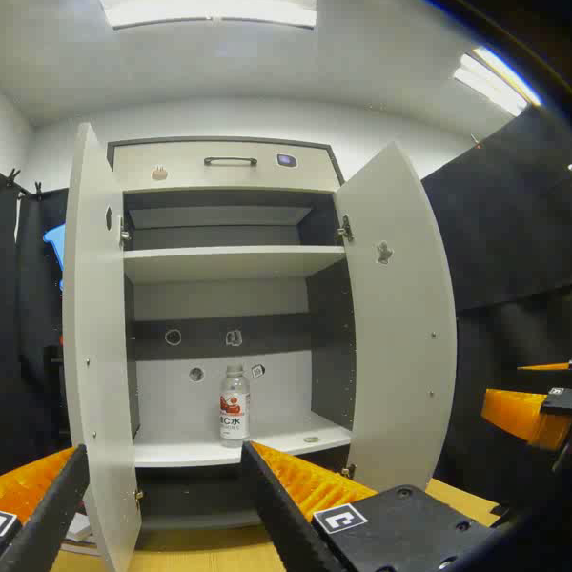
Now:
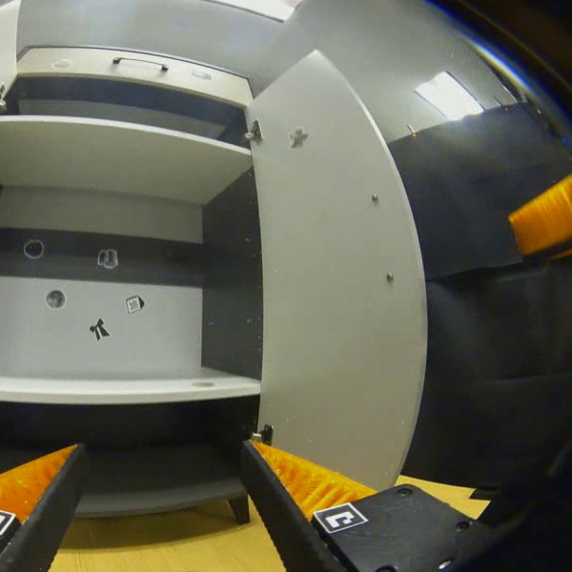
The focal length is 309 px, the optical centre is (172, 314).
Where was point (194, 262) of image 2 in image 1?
[303, 329]
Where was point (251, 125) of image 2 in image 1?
[341, 219]
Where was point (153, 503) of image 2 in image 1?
hidden
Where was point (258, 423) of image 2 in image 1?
[347, 464]
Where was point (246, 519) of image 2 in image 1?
hidden
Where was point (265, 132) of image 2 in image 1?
[353, 227]
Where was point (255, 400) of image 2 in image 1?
[346, 449]
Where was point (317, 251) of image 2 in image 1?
[390, 357]
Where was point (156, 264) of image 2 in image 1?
[272, 336]
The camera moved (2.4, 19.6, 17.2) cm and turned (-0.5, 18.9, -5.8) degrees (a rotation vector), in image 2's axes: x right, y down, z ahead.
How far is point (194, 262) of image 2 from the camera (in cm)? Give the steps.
In image 1: (303, 329)
Lens distortion: too large to triangulate
Depth by eye: about 69.1 cm
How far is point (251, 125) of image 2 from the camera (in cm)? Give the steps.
In image 1: (341, 219)
Lens distortion: too large to triangulate
Depth by eye: about 47.0 cm
